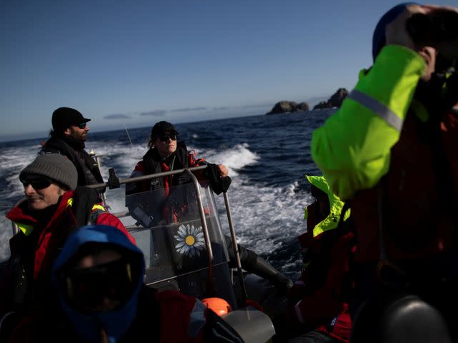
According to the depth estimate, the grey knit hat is 1346 millimetres from the camera.
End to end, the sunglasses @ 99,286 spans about 198 millimetres.
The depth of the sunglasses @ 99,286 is 901 millimetres.
